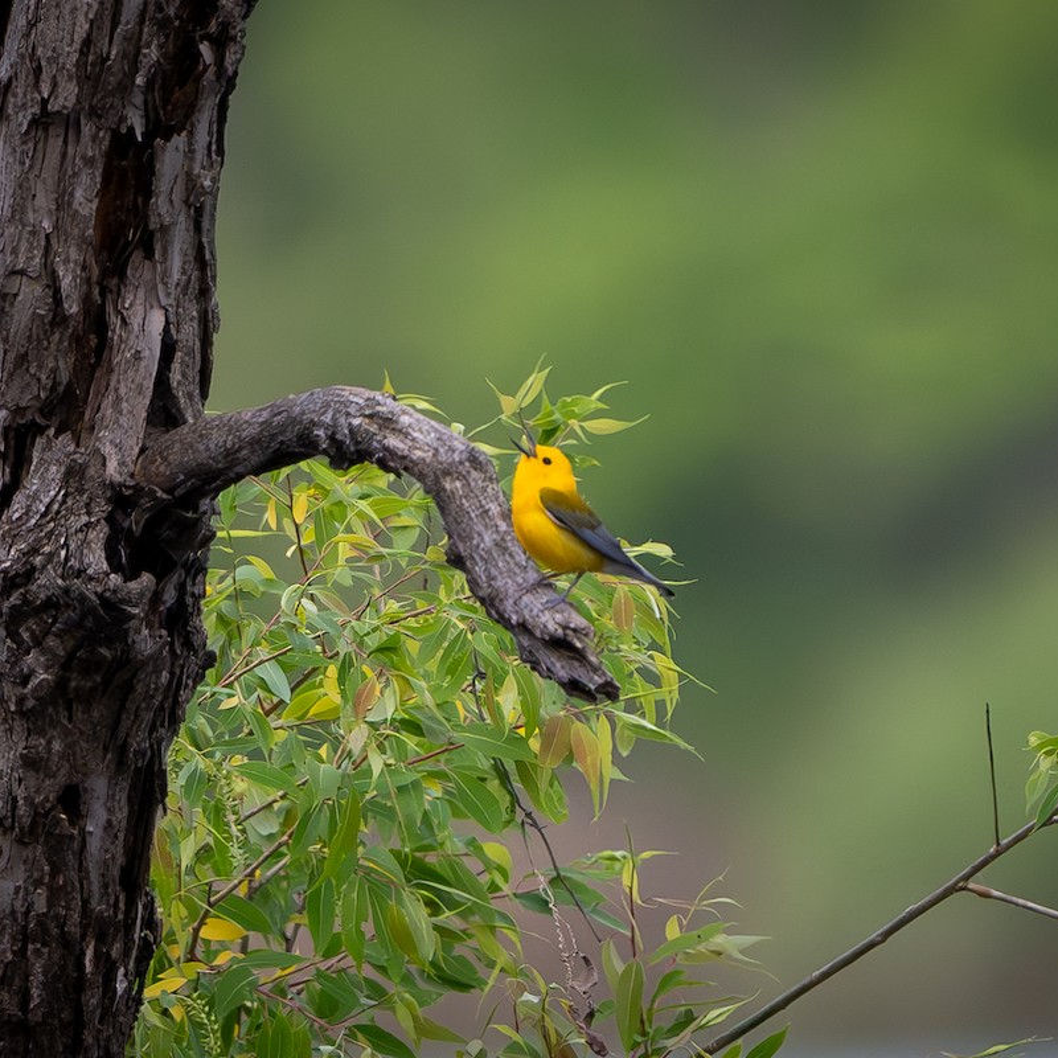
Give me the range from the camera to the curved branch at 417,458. Roughly 0.992m from the viewpoint.
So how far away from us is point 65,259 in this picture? Depth: 1.081m.
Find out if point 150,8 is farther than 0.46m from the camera Yes.
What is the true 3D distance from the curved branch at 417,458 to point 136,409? Straight line: 0.184m.
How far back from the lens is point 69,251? Its depth is about 1.082m.
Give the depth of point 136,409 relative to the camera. Looks like 1.089m.
